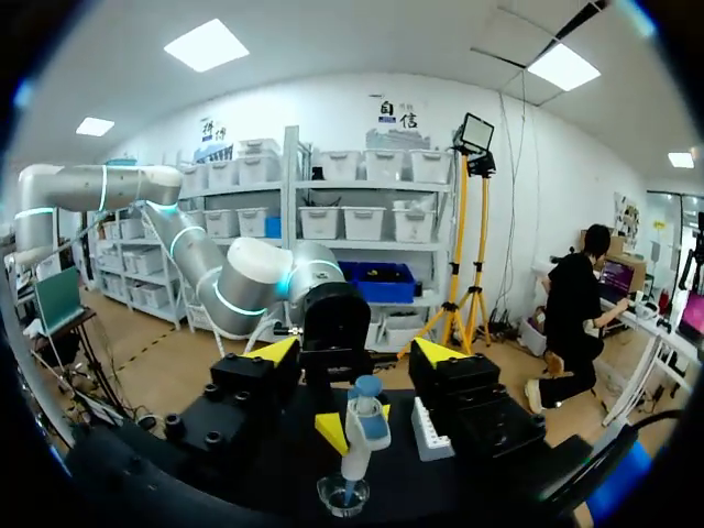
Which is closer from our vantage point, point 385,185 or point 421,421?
point 421,421

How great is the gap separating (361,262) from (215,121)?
230.1 centimetres

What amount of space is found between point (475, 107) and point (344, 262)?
2.082 metres

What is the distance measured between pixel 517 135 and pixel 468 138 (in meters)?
1.291

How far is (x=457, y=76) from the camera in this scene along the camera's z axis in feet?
5.319

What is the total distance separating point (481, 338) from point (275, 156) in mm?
2534

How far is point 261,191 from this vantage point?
1.983m

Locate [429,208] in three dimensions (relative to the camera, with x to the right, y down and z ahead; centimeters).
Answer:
(46.0, -31.1, 139.8)

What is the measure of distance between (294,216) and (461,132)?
124.7 centimetres

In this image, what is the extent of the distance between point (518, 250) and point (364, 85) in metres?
2.284

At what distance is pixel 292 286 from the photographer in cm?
33.6

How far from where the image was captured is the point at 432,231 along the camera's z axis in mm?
1800

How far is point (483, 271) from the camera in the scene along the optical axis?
6.763 ft

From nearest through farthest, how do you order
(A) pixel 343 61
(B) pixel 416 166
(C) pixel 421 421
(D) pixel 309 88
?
(C) pixel 421 421
(B) pixel 416 166
(A) pixel 343 61
(D) pixel 309 88

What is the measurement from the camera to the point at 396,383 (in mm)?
1476

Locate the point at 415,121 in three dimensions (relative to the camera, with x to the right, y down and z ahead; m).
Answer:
(0.547, -1.271, 1.855)

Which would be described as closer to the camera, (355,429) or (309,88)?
(355,429)

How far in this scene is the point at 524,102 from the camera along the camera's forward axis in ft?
5.335

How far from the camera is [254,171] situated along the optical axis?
1.609 m

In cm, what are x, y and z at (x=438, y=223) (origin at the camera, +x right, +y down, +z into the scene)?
(66.8, -27.7, 180.9)

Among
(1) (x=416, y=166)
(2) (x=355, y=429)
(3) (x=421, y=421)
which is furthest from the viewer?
(1) (x=416, y=166)

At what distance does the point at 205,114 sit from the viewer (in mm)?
1924

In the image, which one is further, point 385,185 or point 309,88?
point 309,88
